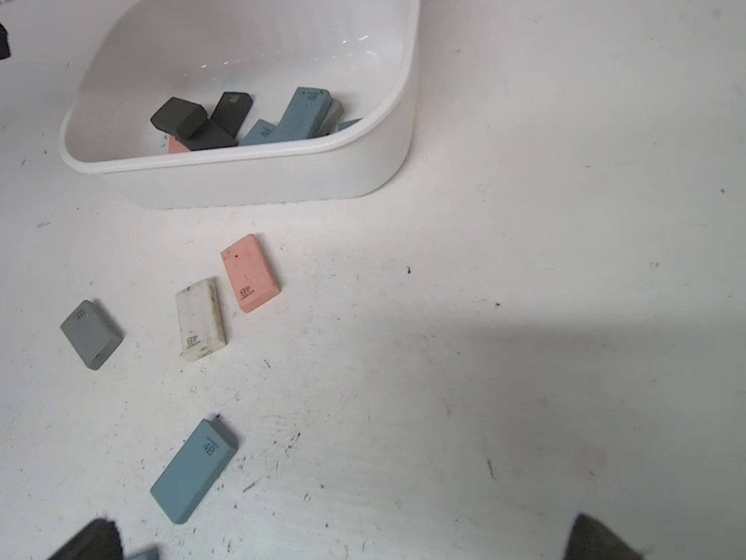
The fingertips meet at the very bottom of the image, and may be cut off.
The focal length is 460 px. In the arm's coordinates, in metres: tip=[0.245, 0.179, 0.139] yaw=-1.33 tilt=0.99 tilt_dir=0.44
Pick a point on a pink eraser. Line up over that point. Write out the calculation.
Pink eraser: pixel (253, 283)
Where the gripper would land: (427, 547)
Offset right in the picture ≈ -0.094 m
Offset up in the picture ≈ 0.132 m
Picture right, in the arm's axes = (cos(yaw), sin(yaw)) = (cos(-1.33), sin(-1.33)) = (0.238, -0.971)
Picture up, in the arm's axes = (-sin(yaw), cos(yaw)) = (0.971, 0.238)
Move = offset right × picture right + offset up × picture up = -0.094 × (0.238, -0.971) + 0.132 × (0.971, 0.238) = (0.106, 0.123) m
Target = tip + move = (0.245, 0.179) + (0.106, 0.123) = (0.351, 0.302) m
Length of the move = √(0.106² + 0.123²) = 0.162 m
Lined up before moving (within 0.02 m)? 0.162 ≥ 0.02, so no
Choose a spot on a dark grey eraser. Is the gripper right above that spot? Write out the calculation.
Dark grey eraser: pixel (90, 332)
Where the gripper would land: (427, 547)
Offset right in the picture ≈ -0.215 m
Offset up in the picture ≈ 0.116 m
Picture right, in the arm's axes = (cos(yaw), sin(yaw)) = (cos(-1.33), sin(-1.33)) = (0.238, -0.971)
Picture up, in the arm's axes = (-sin(yaw), cos(yaw)) = (0.971, 0.238)
Move = offset right × picture right + offset up × picture up = -0.215 × (0.238, -0.971) + 0.116 × (0.971, 0.238) = (0.061, 0.236) m
Target = tip + move = (0.245, 0.179) + (0.061, 0.236) = (0.306, 0.415) m
Length of the move = √(0.061² + 0.236²) = 0.244 m
Lined up (within 0.02 m)? 0.244 ≥ 0.02, so no
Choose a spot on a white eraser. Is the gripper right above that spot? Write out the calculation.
White eraser: pixel (199, 304)
Where the gripper would land: (427, 547)
Offset right in the picture ≈ -0.132 m
Offset up in the picture ≈ 0.124 m
Picture right, in the arm's axes = (cos(yaw), sin(yaw)) = (cos(-1.33), sin(-1.33)) = (0.238, -0.971)
Picture up, in the arm's axes = (-sin(yaw), cos(yaw)) = (0.971, 0.238)
Move = offset right × picture right + offset up × picture up = -0.132 × (0.238, -0.971) + 0.124 × (0.971, 0.238) = (0.089, 0.158) m
Target = tip + move = (0.245, 0.179) + (0.089, 0.158) = (0.334, 0.337) m
Length of the move = √(0.089² + 0.158²) = 0.181 m
Lined up (within 0.02 m)? 0.181 ≥ 0.02, so no
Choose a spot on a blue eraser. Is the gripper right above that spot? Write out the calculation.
Blue eraser: pixel (199, 462)
Where the gripper would land: (427, 547)
Offset right in the picture ≈ -0.117 m
Offset up in the picture ≈ 0.036 m
Picture right, in the arm's axes = (cos(yaw), sin(yaw)) = (cos(-1.33), sin(-1.33)) = (0.238, -0.971)
Picture up, in the arm's axes = (-sin(yaw), cos(yaw)) = (0.971, 0.238)
Move = offset right × picture right + offset up × picture up = -0.117 × (0.238, -0.971) + 0.036 × (0.971, 0.238) = (0.007, 0.122) m
Target = tip + move = (0.245, 0.179) + (0.007, 0.122) = (0.252, 0.301) m
Length of the move = √(0.007² + 0.122²) = 0.122 m
Lined up (within 0.02 m)? 0.122 ≥ 0.02, so no
